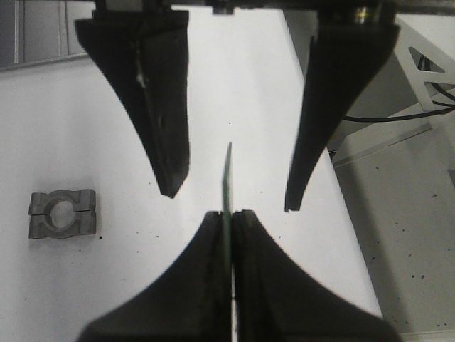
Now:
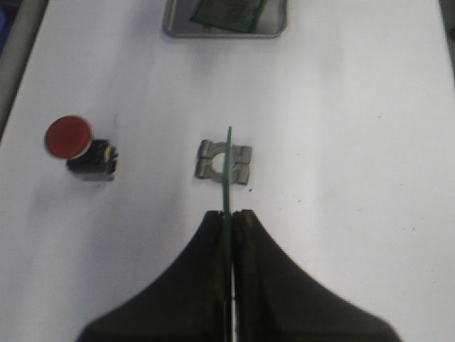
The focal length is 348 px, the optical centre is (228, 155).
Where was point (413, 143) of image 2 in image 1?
[266, 141]
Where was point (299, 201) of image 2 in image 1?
[158, 236]
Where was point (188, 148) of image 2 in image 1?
[18, 205]
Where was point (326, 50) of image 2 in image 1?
hidden
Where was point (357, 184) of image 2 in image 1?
[217, 201]
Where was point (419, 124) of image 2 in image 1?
[270, 119]
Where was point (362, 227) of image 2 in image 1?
hidden
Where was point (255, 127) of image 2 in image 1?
[96, 162]
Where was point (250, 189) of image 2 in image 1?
[100, 237]
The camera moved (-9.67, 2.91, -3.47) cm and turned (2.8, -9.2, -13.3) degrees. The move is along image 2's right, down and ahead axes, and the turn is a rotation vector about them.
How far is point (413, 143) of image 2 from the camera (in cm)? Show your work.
Same point in image 1: (266, 141)
Lens distortion: small
Corrected for the turn = (266, 141) rotated by (-2.8, 9.2, 13.3) degrees = (324, 174)
Parallax in x = 324 - 413 = -89 px
Pixels from centre = 324 - 228 = 96 px
Depth = (focal length × move right - pixels from centre × move ahead) / parallax = (348 × (-9.67) - 96 × (-3.47)) / (-89) = (-3365.16 - (-333.12)) / (-89) = -3032.04 / (-89) = 34.1 cm
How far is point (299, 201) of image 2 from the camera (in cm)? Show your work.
Same point in image 1: (158, 236)
Lens distortion: small
Corrected for the turn = (158, 236) rotated by (-2.8, 9.2, 13.3) degrees = (195, 240)
Parallax in x = 195 - 299 = -104 px
Pixels from centre = 195 - 228 = -33 px
Depth = (focal length × move right - pixels from centre × move ahead) / parallax = (348 × (-9.67) - (-33) × (-3.47)) / (-104) = (-3365.16 - 114.51) / (-104) = -3479.67 / (-104) = 33.5 cm
